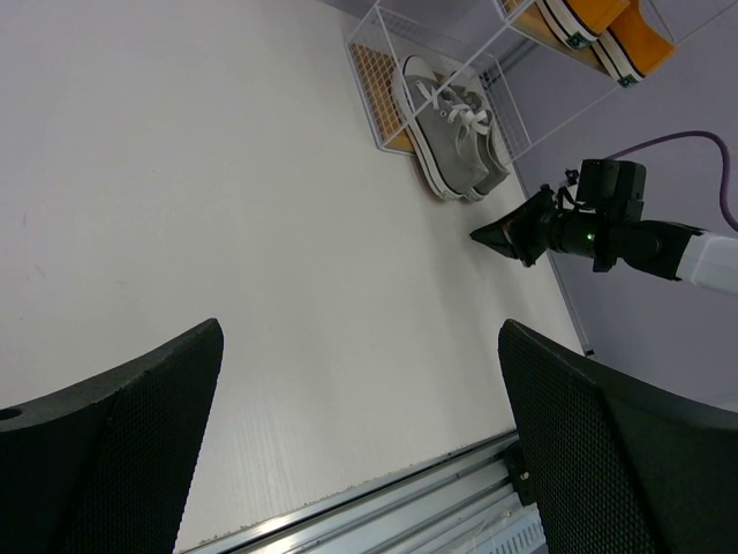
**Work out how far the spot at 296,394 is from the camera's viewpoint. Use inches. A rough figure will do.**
17 in

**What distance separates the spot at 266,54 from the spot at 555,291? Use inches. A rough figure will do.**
24 in

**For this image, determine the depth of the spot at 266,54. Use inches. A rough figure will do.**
23 in

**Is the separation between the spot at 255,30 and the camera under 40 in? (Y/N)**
Y

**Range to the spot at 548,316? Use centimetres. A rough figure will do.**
76 cm

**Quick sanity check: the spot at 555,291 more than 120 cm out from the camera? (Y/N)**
N

